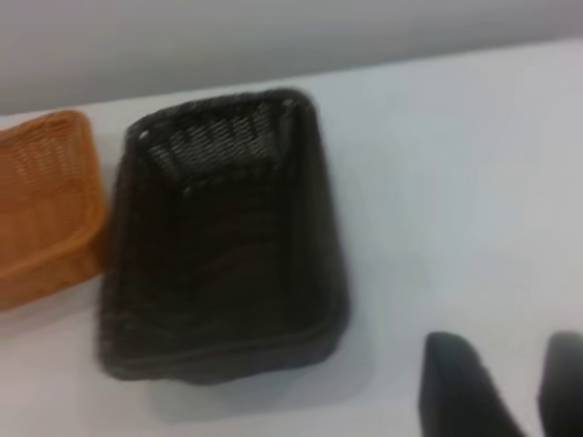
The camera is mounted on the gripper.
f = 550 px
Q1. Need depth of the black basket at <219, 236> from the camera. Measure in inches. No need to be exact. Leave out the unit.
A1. 22

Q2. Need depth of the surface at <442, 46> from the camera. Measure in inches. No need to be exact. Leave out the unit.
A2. 29

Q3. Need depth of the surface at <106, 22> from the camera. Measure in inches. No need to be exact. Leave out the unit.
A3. 28

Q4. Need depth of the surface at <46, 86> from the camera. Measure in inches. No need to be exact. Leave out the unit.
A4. 31

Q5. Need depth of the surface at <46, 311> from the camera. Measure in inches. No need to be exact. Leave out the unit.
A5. 22

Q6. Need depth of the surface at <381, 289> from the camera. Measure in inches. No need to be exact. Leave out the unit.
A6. 20

